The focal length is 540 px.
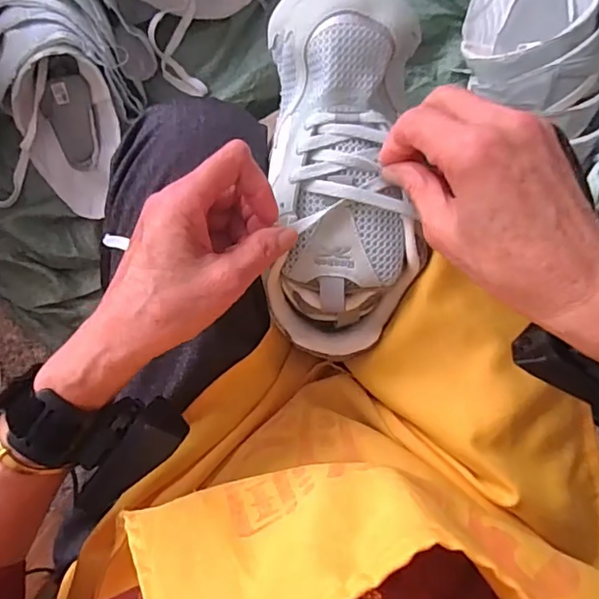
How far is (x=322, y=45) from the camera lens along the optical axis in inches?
13.01

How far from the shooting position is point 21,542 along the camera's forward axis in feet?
0.995

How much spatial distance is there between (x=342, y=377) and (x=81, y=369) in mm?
195

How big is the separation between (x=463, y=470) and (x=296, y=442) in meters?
0.108

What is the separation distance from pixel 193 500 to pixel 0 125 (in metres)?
0.713

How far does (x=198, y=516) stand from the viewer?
27.9 centimetres

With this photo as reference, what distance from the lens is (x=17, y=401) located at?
0.834ft

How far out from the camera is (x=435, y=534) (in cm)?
18.8

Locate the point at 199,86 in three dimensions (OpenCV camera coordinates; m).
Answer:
(-0.143, -0.300, 0.735)

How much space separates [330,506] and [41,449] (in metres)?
0.144

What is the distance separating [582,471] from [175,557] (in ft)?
0.896

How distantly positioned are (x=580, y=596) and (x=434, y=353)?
147mm

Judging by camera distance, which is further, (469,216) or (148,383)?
(148,383)

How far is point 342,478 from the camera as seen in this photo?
0.267 m

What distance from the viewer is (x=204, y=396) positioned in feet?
1.198

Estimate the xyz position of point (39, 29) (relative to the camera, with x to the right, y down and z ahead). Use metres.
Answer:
(-0.309, -0.320, 0.597)

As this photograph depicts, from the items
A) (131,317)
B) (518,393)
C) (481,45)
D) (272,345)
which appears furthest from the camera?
(481,45)

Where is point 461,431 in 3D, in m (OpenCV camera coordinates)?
(0.099, 0.082, 0.354)

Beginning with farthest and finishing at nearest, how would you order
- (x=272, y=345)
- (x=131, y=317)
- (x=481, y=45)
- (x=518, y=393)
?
(x=481, y=45) → (x=272, y=345) → (x=518, y=393) → (x=131, y=317)

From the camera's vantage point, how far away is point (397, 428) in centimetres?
38.1

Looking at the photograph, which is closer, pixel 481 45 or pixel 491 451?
pixel 491 451

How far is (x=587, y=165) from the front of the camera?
2.148ft

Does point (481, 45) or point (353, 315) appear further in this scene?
point (481, 45)
